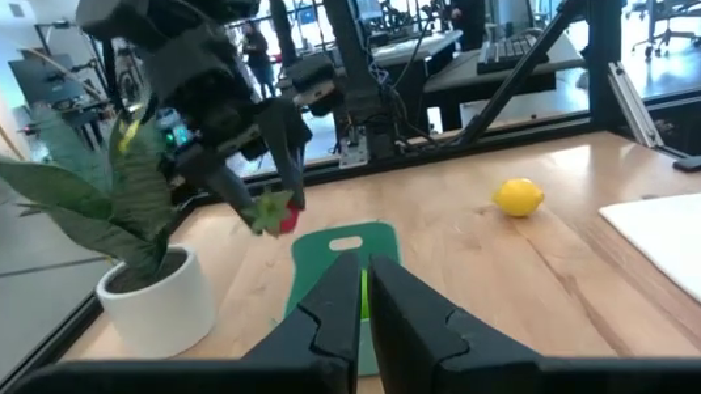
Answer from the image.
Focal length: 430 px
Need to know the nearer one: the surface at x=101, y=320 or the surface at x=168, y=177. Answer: The surface at x=168, y=177 is closer.
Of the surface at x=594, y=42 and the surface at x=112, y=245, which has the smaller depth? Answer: Looks like the surface at x=112, y=245.
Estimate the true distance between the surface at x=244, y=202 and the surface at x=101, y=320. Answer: 11.6 in
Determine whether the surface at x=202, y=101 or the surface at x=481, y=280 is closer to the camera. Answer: Looks like the surface at x=202, y=101.
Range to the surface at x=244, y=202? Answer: Approximately 12.2 in.
